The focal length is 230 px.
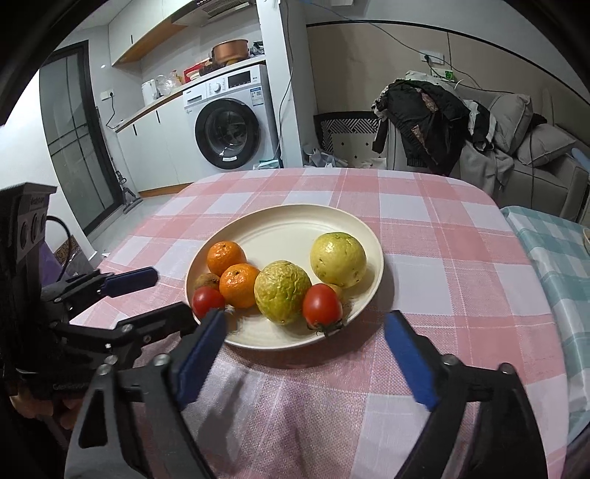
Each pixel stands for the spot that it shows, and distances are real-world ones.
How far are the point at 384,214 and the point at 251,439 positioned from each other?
11.84 inches

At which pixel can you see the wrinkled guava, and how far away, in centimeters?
(281, 290), 15.9 centimeters

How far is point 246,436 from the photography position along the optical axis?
0.117 metres

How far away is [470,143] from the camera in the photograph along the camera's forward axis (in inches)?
29.28

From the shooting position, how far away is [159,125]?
4.169 ft

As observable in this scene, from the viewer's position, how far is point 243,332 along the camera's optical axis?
0.180 metres

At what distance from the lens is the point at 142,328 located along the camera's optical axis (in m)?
0.109

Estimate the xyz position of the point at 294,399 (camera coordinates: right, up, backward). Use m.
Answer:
(-0.008, -0.105, -0.139)

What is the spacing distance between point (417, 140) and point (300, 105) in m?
0.729

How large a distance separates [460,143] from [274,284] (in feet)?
3.473

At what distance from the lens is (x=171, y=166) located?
1.533 meters

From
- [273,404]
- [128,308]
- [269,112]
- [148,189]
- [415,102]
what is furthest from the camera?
[148,189]

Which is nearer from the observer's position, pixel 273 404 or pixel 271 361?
pixel 273 404

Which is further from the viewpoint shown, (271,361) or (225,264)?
(225,264)

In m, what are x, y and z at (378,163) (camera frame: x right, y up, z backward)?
(0.554, 0.695, -1.557)

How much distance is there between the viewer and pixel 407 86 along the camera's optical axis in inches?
28.47

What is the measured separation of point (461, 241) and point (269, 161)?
1.142 meters

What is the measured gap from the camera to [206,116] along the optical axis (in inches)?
43.34
